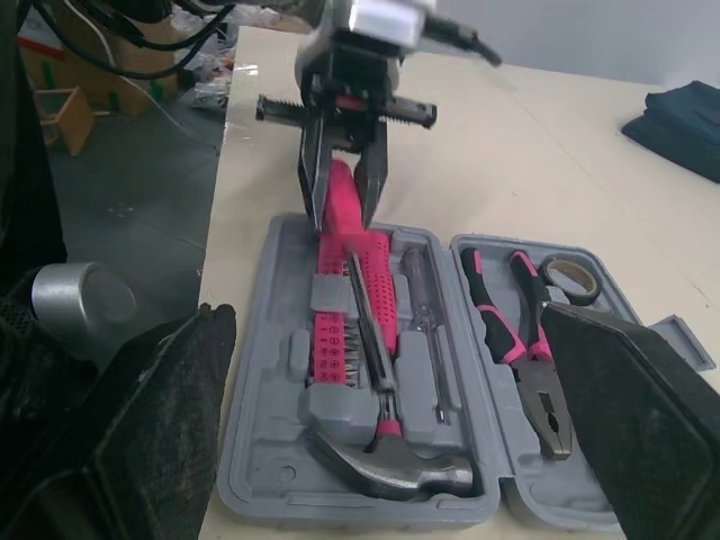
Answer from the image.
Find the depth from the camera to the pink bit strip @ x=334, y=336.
22.9 centimeters
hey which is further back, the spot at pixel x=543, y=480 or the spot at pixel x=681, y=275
the spot at pixel x=681, y=275
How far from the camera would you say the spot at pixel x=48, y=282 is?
34.7 centimeters
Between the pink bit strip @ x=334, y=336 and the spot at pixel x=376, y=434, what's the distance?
5.4 centimeters
